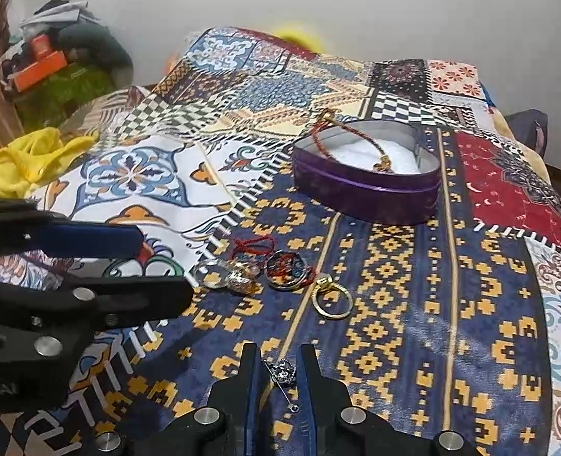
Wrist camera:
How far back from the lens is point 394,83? About 65 cm
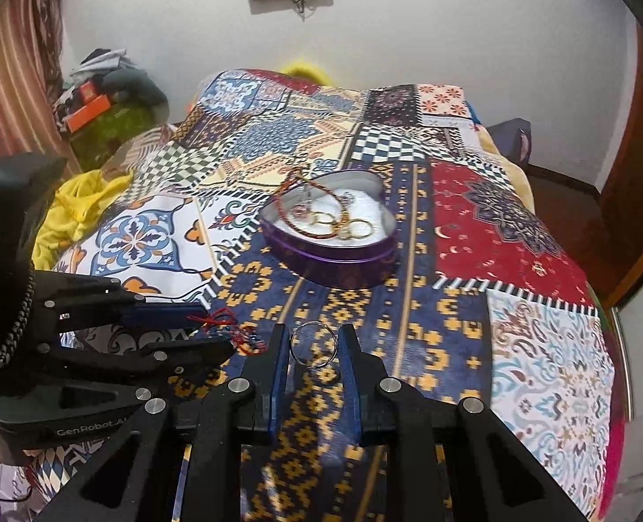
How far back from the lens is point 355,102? About 65 cm
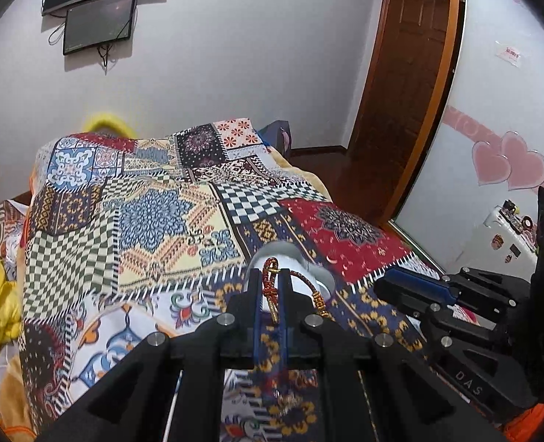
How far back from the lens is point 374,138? About 180 cm
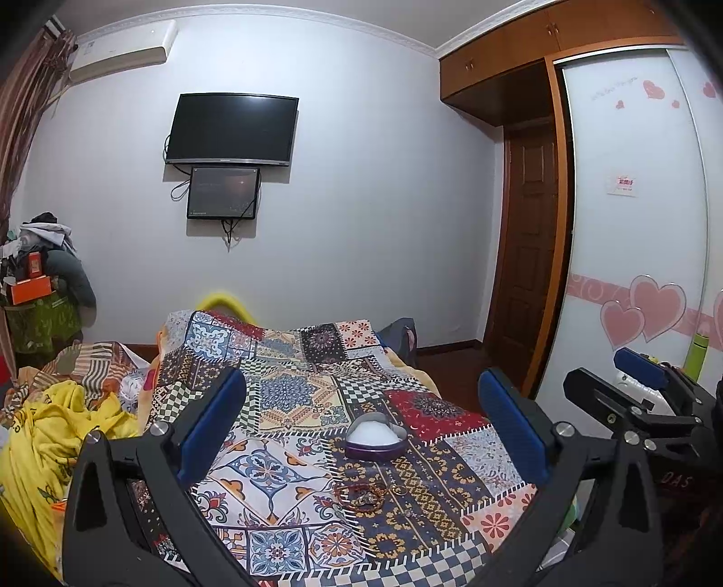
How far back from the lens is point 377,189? About 170 cm
